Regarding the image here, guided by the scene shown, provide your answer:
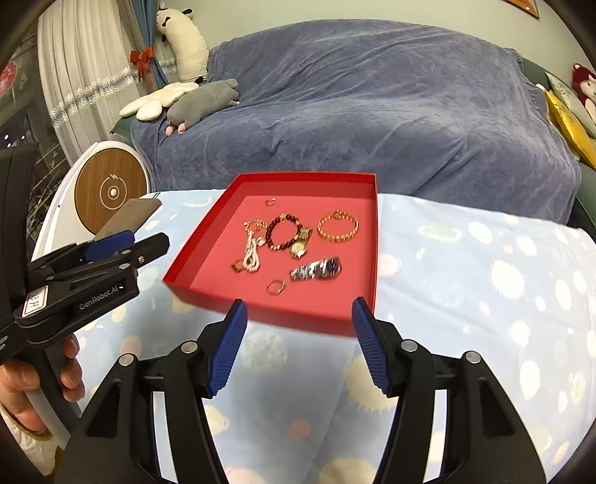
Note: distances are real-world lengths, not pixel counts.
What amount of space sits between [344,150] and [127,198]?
1048mm

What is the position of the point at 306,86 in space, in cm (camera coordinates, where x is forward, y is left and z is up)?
(95.5, -3.9, 77.2)

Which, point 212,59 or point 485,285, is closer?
point 485,285

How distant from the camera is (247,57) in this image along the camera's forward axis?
1.067 m

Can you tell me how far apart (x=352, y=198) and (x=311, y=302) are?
0.198 metres

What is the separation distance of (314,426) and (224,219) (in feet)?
1.059

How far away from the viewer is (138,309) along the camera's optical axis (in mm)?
273

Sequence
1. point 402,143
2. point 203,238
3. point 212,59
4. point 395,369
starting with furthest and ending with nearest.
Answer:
point 212,59 > point 402,143 > point 203,238 > point 395,369

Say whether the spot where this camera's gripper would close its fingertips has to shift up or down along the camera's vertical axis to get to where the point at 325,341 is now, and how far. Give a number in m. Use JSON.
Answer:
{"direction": "down", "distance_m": 0.065}

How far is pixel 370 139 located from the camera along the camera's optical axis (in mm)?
679

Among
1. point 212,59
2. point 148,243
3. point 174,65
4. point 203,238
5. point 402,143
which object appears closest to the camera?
point 148,243

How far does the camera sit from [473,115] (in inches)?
24.72

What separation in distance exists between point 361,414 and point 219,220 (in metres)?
0.328

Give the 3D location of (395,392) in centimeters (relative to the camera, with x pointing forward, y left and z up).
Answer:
(6.1, -3.3, -5.1)

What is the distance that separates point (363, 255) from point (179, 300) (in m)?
0.255

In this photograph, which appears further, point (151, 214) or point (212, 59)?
point (212, 59)

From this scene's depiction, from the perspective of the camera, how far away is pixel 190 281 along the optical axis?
29.2 cm

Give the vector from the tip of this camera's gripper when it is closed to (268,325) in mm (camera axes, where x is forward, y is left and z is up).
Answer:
(111, 34, -56)

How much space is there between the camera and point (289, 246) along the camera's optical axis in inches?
12.47

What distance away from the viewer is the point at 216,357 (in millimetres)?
74

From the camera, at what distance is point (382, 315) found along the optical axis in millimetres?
227

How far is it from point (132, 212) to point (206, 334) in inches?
21.08

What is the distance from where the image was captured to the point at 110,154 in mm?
769

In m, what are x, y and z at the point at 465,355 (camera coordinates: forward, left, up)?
(0.061, -0.063, -0.043)

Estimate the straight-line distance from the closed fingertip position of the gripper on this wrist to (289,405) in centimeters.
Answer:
12.6

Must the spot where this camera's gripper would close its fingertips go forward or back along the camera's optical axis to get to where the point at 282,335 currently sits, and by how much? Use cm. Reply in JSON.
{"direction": "forward", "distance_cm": 10.1}

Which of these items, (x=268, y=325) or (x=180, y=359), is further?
(x=268, y=325)
